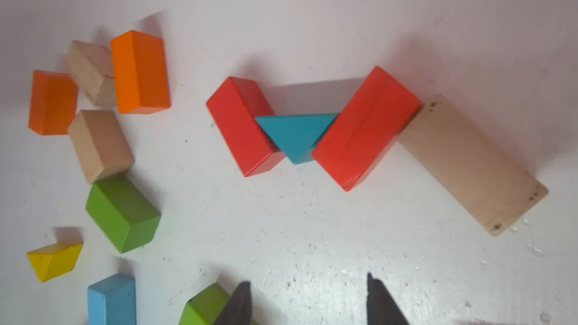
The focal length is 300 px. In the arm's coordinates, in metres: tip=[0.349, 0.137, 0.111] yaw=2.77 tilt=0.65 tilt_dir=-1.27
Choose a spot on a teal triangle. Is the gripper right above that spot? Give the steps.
Teal triangle: pixel (296, 136)
Where the gripper would land: (387, 217)
Gap right in the picture: about -0.046 m
Gap up in the picture: about 0.047 m
Picture right, in the arm's axes = (cos(yaw), sin(yaw)) = (cos(2.77), sin(2.77)) = (-0.932, 0.363)
Picture up, in the arm's axes = (-sin(yaw), cos(yaw)) = (-0.363, -0.932)
Move = gap right * picture right + gap up * picture up = -0.046 * (-0.932, 0.363) + 0.047 * (-0.363, -0.932) = (0.026, -0.061) m
New position = tip + move = (0.349, 0.137) + (0.026, -0.061) = (0.375, 0.076) m
Length of the move = sqrt(0.026^2 + (-0.061)^2) = 0.066 m
Lined up (within 0.02 m)? 0.066 >= 0.02, so no
